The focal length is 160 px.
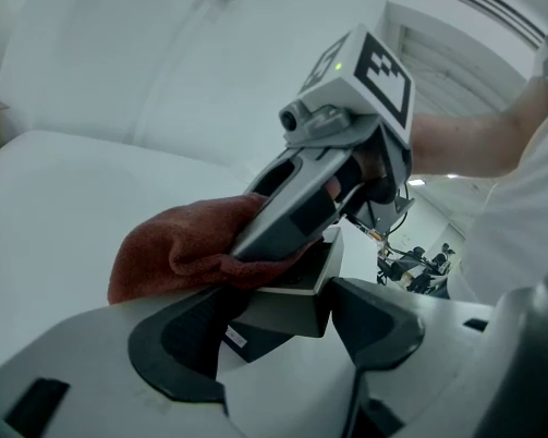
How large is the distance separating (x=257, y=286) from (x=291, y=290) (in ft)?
0.08

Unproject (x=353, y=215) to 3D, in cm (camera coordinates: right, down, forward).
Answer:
(6.7, -0.2, 13.0)

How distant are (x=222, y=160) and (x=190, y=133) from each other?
7.52 inches

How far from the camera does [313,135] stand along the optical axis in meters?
0.12

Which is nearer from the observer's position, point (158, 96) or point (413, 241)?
point (158, 96)

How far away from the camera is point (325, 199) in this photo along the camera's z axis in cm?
10.2

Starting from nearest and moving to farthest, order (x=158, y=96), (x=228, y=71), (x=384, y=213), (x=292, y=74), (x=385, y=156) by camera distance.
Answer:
(x=385, y=156), (x=384, y=213), (x=158, y=96), (x=228, y=71), (x=292, y=74)

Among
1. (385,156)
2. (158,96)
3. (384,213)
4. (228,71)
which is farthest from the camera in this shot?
(228,71)

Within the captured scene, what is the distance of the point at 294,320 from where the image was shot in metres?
0.07

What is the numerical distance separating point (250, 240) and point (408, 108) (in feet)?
0.52

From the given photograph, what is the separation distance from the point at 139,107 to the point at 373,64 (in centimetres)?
48.6

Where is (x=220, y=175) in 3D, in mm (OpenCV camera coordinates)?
(-160, -127, 466)

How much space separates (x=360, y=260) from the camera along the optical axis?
18.54 inches

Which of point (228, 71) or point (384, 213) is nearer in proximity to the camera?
point (384, 213)

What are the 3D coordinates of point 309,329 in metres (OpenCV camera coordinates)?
(0.017, 0.054, 0.072)

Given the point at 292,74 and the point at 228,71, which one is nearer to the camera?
the point at 228,71

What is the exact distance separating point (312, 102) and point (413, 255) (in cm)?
325.8

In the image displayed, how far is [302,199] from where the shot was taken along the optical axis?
0.10m

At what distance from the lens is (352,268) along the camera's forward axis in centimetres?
40.6

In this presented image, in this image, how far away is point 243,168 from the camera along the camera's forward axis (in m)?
0.51

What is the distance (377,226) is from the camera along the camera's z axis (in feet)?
0.45

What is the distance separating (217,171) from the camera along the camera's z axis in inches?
19.07

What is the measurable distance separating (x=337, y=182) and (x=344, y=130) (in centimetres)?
3.8
